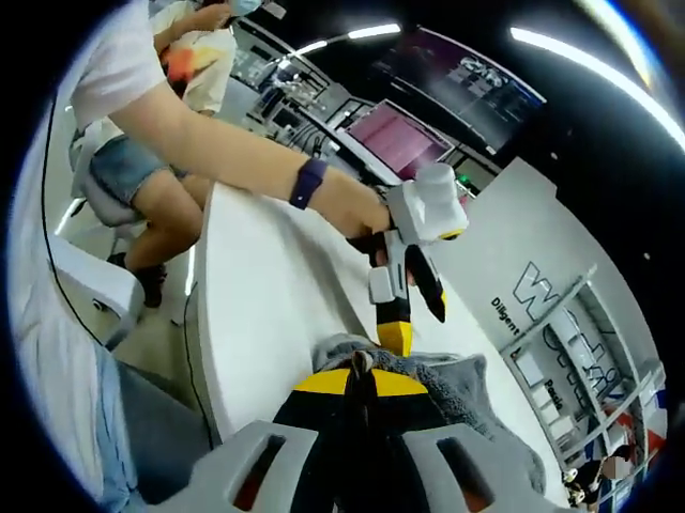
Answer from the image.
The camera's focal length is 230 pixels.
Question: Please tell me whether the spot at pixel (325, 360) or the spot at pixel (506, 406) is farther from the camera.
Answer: The spot at pixel (506, 406).

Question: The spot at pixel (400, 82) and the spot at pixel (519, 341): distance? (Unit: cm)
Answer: Roughly 211.1 centimeters in a straight line.

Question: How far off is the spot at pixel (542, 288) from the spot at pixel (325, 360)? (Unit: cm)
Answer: Looks like 283.7 centimeters.

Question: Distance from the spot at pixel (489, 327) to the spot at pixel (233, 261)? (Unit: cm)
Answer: 279.7 centimeters

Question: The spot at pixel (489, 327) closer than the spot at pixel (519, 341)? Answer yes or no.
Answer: No

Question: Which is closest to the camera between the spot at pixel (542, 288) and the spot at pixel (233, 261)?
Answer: Looks like the spot at pixel (233, 261).

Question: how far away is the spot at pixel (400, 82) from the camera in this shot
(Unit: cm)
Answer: Close to 58.0 centimeters.

